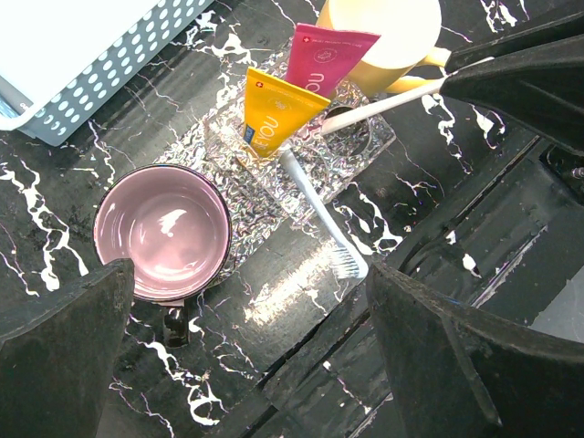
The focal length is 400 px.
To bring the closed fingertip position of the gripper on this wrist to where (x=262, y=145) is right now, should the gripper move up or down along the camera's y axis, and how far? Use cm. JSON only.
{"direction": "up", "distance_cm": 6.9}

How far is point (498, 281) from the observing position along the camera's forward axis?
39.7 cm

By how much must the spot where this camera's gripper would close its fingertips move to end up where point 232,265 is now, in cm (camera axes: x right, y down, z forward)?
(-3.6, 2.1, 19.5)

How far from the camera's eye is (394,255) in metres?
0.378

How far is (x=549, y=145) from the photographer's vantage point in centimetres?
42.4

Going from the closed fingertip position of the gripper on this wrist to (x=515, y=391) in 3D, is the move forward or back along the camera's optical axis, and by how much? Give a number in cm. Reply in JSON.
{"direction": "back", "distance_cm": 8.0}

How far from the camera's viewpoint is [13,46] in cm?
31.6

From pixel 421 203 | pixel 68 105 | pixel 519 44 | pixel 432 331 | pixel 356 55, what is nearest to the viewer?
pixel 432 331

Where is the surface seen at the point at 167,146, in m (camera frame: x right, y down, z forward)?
(-0.110, -0.064, 0.340)

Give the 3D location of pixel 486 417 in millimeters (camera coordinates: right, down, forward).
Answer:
(36, 37, 77)

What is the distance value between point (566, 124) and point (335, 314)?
0.224m

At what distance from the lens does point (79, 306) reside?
99 millimetres

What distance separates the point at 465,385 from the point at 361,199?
0.975 feet

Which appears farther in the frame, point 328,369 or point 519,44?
point 328,369

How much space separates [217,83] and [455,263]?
28.1 cm

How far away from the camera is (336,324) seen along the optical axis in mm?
361

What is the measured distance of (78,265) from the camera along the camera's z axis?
316 mm

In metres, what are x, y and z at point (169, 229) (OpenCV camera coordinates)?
(-0.103, 0.009, 0.322)

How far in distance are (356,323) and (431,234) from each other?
0.368ft

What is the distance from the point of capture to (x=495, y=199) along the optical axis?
16.06 inches

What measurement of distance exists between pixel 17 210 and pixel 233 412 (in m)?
0.251

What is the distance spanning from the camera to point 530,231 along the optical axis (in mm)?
411

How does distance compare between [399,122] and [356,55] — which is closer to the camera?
[356,55]

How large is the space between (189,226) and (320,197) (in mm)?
116

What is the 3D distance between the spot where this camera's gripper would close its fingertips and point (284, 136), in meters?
0.129

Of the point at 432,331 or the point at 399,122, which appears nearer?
the point at 432,331

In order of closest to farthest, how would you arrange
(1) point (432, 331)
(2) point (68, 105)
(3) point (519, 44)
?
(1) point (432, 331)
(3) point (519, 44)
(2) point (68, 105)
